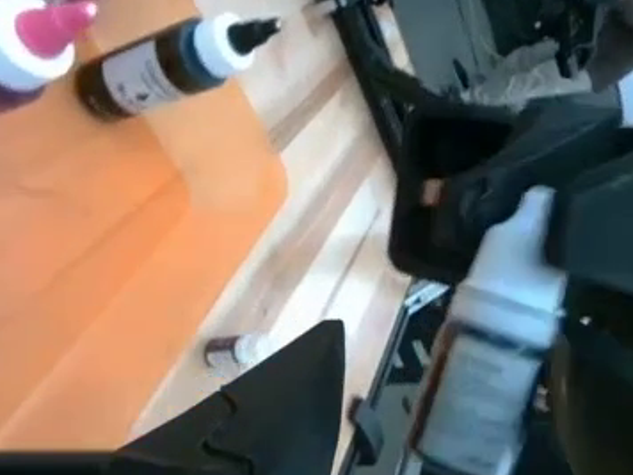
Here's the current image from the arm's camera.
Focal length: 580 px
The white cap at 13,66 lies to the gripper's left.
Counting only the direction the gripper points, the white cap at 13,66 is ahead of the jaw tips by 9 cm.
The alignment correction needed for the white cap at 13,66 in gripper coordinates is 13 cm to the left and 5 cm up.
